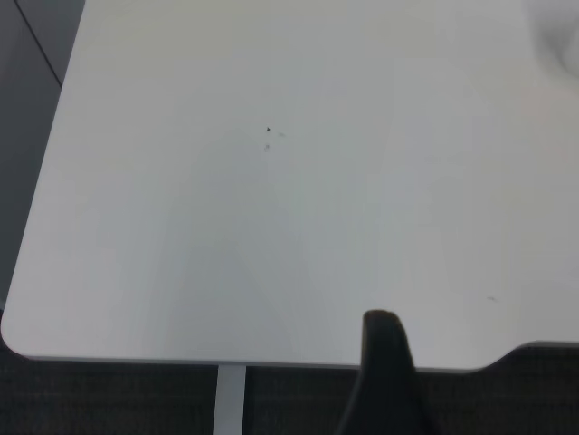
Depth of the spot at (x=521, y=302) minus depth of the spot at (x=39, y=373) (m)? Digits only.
-0.80
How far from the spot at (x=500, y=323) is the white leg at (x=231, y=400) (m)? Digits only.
0.88
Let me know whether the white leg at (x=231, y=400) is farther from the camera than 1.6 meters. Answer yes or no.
no
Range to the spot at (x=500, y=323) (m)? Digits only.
0.47
